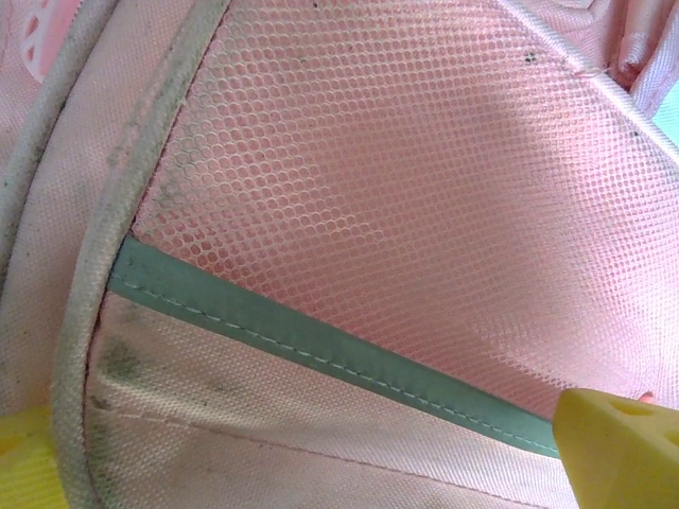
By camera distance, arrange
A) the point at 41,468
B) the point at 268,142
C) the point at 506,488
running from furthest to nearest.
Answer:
the point at 506,488 → the point at 268,142 → the point at 41,468

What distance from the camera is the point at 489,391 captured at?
10.6 centimetres

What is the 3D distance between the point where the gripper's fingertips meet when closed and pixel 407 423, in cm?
1.7

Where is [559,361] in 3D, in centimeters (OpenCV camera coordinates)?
(5.9, 2.8, 11.1)

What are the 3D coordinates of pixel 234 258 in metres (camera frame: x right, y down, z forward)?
(-0.021, 0.000, 0.087)

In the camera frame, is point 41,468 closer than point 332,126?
Yes

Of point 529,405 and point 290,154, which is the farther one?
point 529,405

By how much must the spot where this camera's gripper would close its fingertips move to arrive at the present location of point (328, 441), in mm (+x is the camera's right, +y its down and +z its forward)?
(-4, 10, 5)

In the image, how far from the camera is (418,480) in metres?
0.107

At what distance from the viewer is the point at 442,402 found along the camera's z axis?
101 mm

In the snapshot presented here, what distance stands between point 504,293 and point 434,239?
2.3 cm

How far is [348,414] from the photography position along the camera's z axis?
0.096 metres

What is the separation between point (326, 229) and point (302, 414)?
4.2 centimetres

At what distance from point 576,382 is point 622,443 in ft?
0.138

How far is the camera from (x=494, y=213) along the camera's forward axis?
0.102 meters

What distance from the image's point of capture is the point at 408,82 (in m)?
0.093

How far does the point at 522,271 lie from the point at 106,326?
0.313ft

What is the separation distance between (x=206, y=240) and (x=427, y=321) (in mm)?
54

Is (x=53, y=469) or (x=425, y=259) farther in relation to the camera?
(x=425, y=259)

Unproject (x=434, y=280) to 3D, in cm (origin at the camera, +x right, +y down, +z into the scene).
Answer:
(2.3, 0.6, 10.0)

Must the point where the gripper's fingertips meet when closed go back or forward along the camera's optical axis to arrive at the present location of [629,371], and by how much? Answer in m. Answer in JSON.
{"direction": "forward", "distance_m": 0.026}

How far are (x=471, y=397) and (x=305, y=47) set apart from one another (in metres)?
0.090

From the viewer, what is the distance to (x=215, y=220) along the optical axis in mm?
86

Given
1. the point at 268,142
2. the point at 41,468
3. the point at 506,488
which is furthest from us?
the point at 506,488

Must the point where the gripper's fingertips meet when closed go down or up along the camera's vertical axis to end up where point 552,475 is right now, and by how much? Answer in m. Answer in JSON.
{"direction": "down", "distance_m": 0.023}

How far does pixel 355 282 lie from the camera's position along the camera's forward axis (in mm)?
95

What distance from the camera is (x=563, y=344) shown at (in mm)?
111
